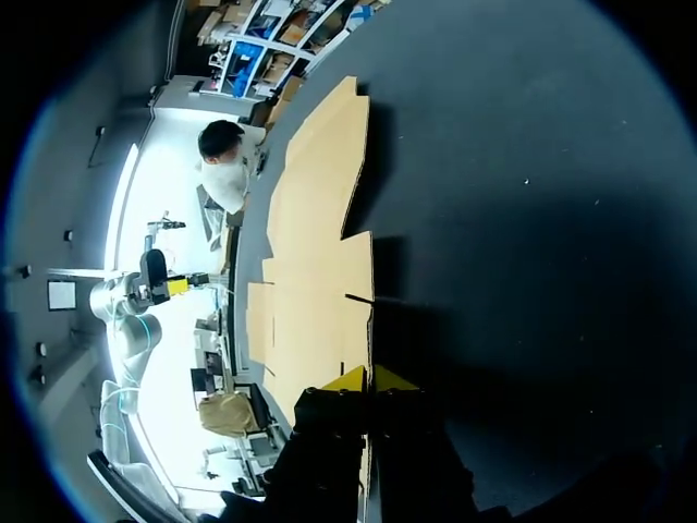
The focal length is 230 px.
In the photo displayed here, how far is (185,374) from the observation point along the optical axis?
7.481 ft

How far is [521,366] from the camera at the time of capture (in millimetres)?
71

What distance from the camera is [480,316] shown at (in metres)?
0.088

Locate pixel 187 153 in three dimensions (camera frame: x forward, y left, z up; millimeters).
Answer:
(2114, 2497, 1772)

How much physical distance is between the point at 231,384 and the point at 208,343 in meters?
0.819

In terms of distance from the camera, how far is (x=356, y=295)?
0.448 feet

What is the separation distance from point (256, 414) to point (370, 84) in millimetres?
2660

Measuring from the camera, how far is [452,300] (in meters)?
0.100

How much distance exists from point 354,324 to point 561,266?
0.114 metres

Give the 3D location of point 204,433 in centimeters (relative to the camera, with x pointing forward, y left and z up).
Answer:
(206.5, 227.3, -216.4)

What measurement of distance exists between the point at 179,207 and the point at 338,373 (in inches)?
133.28

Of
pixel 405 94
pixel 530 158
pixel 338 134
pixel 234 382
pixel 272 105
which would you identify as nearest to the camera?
pixel 530 158

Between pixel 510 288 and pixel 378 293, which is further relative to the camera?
pixel 378 293

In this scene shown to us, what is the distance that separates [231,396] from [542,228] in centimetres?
286.9

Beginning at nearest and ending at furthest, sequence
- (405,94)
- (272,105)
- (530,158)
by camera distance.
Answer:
(530,158) → (405,94) → (272,105)

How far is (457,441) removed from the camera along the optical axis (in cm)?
8.5

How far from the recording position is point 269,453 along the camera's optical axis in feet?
7.874

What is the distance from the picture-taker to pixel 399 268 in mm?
128

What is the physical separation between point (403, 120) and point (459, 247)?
0.102 meters

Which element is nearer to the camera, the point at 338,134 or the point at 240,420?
the point at 338,134

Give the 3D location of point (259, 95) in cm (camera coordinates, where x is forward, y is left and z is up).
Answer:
(225.4, 154.0, 267.2)

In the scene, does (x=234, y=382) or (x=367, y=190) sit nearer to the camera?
(x=367, y=190)

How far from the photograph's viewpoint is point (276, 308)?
0.260m
